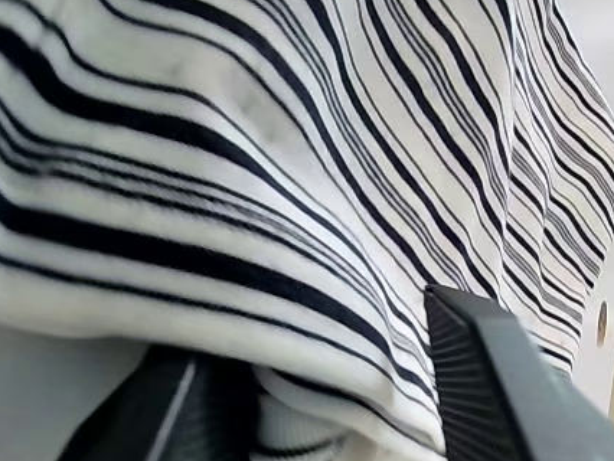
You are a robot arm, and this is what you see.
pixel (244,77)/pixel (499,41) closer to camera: pixel (244,77)
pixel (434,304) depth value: 0.08 m
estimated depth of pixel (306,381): 0.07 m
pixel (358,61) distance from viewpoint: 0.11 m
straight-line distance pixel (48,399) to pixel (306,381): 0.04 m
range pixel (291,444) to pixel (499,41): 0.13 m
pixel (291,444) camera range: 0.07 m
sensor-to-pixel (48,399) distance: 0.07 m
